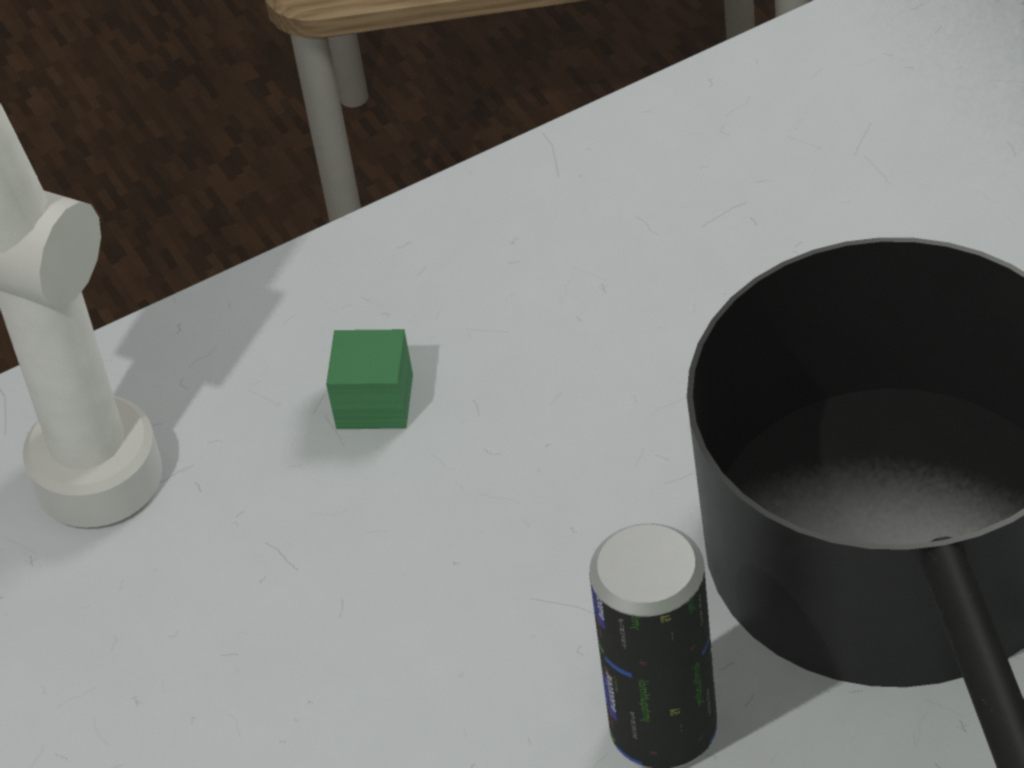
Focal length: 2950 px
Between the can at 654,644 and the cube at 370,379, the nearer to the camera turns out to be the can.
The point at 706,407 is at a depth of 1.49 m.
The distance separating the point at 706,407 and the can at 654,644 is roughly 0.17 m.
Comparing the point at 145,439 with the point at 102,314, the nearer to the camera is the point at 145,439.
Relative to the camera, the point at 188,5 sits at a depth of 2.98 m.
